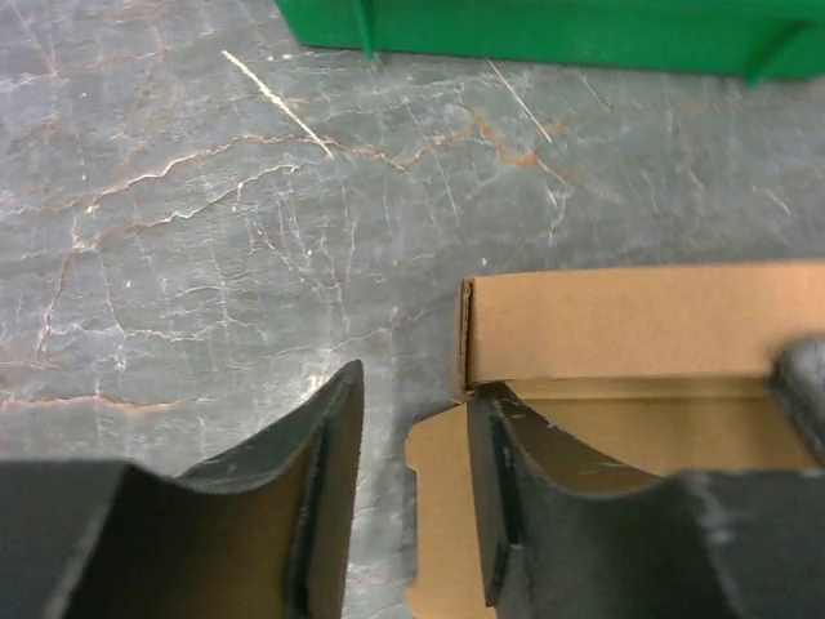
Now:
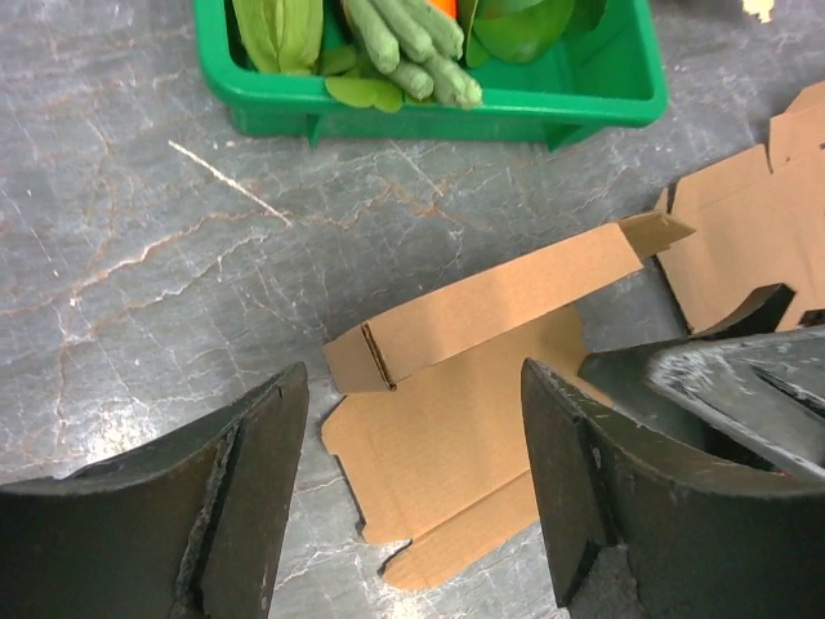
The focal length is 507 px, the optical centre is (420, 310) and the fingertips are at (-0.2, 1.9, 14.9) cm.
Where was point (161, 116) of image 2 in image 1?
[223, 23]
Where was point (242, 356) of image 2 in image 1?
[235, 302]
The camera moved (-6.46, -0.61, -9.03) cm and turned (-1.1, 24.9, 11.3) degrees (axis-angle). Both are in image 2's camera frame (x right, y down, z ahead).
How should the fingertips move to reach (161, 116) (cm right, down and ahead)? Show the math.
Same point in image 1: (223, 23)
Lens distortion: small
Without the rotation = (223, 23) rotated by (1.1, -24.9, -11.3) degrees = (-201, -15)
Disparity in x = -201 - 161 = -362 px
Pixels from centre = -201 - 420 = -621 px
Depth = (focal length × move right - pixels from centre × move ahead) / disparity = (507 × (-6.46) - (-621) × (-9.03)) / (-362) = (-3275.22 - 5607.63) / (-362) = -8882.85 / (-362) = 24.5 cm
Right of the camera ≈ -12.6 cm
Down from the camera ≈ -9.5 cm
From the fingertips = (right, down, depth) - fingertips = (-12.6, -9.5, 24.5) - (-0.2, 1.9, 14.9) = (-12.4, -11.4, 9.6) cm
Would closing now pinch that exact spot? no
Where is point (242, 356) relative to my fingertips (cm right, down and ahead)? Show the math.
Same point in image 1: (235, 302)
Lens distortion: small
Without the rotation = (235, 302) rotated by (1.1, -24.9, -11.3) degrees = (-82, 363)
Disparity in x = -82 - 242 = -324 px
Pixels from centre = -82 - 420 = -502 px
Depth = (focal length × move right - pixels from centre × move ahead) / disparity = (507 × (-6.46) - (-502) × (-9.03)) / (-324) = (-3275.22 - 4533.06) / (-324) = -7808.28 / (-324) = 24.1 cm
Right of the camera = (x - centre x) × depth / focal length = (242 - 420) × 24.1 / 507 = -8.5 cm
Down from the camera = (y - centre y) × depth / focal length = (356 - 310) × 24.1 / 507 = 2.2 cm
From the fingertips = (right, down, depth) - fingertips = (-8.5, 2.2, 24.1) - (-0.2, 1.9, 14.9) = (-8.3, 0.3, 9.2) cm
Would closing now pinch that exact spot? no
